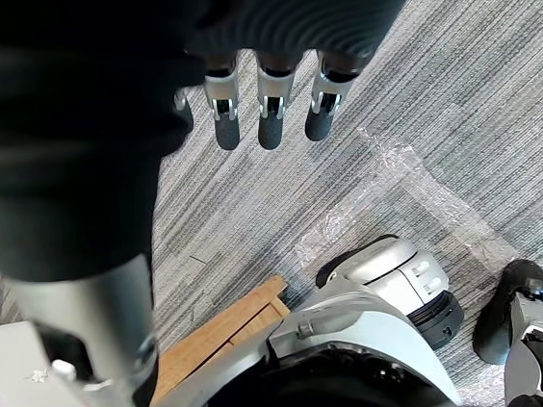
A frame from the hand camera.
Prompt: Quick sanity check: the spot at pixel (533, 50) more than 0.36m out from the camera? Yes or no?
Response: yes

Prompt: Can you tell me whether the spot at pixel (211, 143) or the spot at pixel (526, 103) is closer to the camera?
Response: the spot at pixel (526, 103)

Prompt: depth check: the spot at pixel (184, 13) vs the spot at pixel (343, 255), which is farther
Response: the spot at pixel (343, 255)

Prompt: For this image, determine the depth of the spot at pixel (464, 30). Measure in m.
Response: 0.541m

